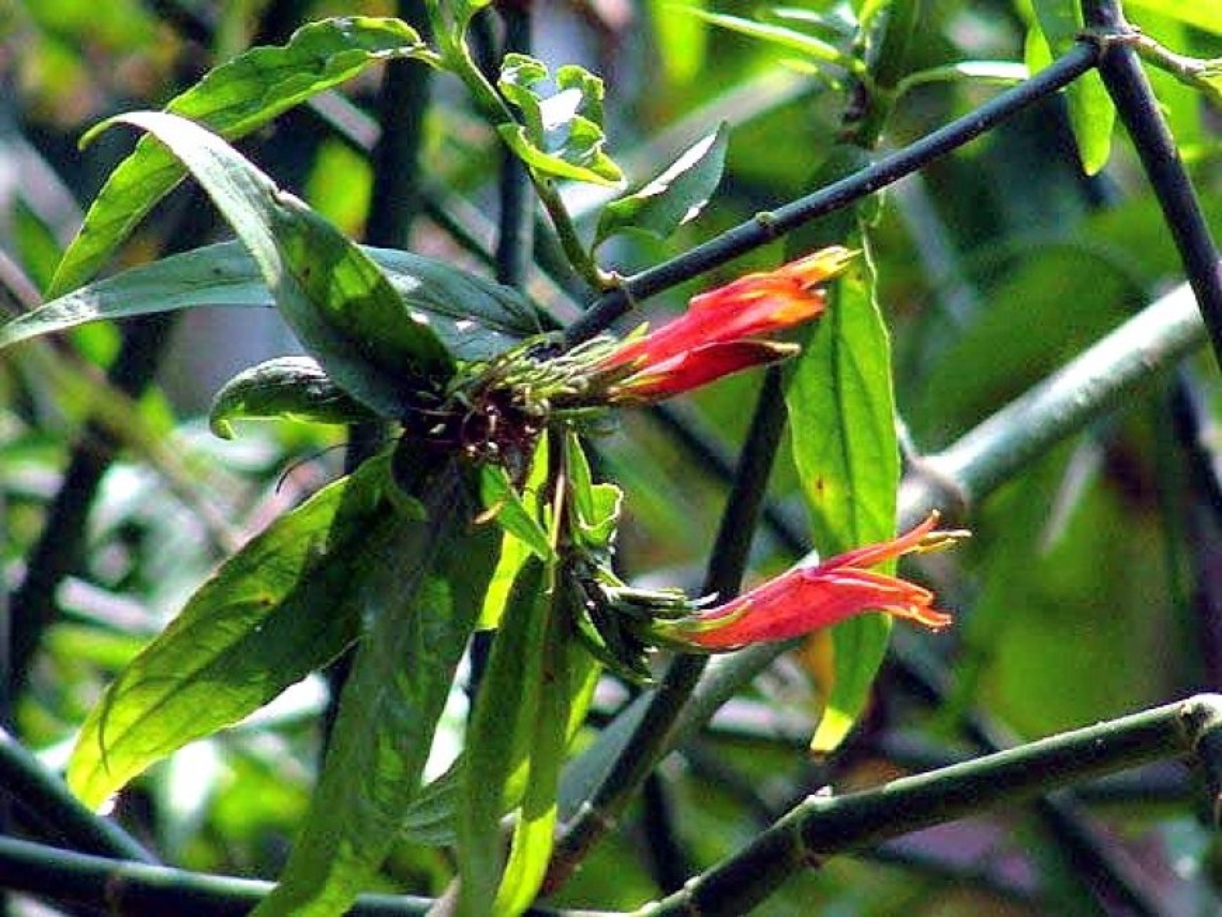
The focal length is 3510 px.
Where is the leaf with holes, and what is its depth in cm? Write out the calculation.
Position in the image: (233, 120)
Edges: (48, 291), (393, 18)
Size in pixels = √((393 − 48)² + (291 − 18)²) = 440 px
Real size ≈ 4.9 cm
Depth = focal length × real size ÷ size in pixels = 3510 × 4.9 ÷ 440 = 39.1 cm
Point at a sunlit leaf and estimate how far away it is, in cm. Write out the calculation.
Position in the image: (846, 469)
Edges: (846, 735), (850, 242)
Size in pixels = √((850 − 846)² + (735 − 242)²) = 493 px
Real size ≈ 6.2 cm
Depth = focal length × real size ÷ size in pixels = 3510 × 6.2 ÷ 493 = 44.1 cm
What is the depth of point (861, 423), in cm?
43.8
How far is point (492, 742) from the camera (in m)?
0.38
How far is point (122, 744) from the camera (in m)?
0.39
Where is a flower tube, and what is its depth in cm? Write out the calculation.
Position in the image: (816, 597)
Edges: (662, 639), (965, 535)
Size in pixels = √((965 − 662)² + (639 − 535)²) = 320 px
Real size ≈ 3.5 cm
Depth = focal length × real size ÷ size in pixels = 3510 × 3.5 ÷ 320 = 38.4 cm
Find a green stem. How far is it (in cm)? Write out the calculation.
Position in the image: (832, 194)
Edges: (566, 333), (1097, 55)
Size in pixels = √((1097 − 566)² + (333 − 55)²) = 599 px
Real size ≈ 6.6 cm
Depth = focal length × real size ÷ size in pixels = 3510 × 6.6 ÷ 599 = 38.7 cm
